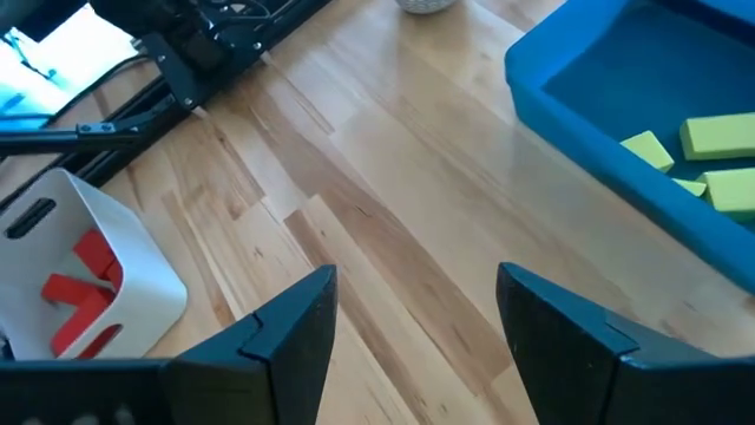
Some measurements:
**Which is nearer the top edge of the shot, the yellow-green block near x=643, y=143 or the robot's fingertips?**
The yellow-green block near x=643, y=143 is nearer the top of the shot than the robot's fingertips.

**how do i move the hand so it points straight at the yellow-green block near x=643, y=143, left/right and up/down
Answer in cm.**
Correction is 18.0 cm right and 0.6 cm up.

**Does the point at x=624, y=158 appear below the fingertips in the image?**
No.

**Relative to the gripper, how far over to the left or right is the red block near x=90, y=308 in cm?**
About 29.3 cm left.

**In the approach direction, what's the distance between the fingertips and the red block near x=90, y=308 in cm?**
About 21.1 cm.

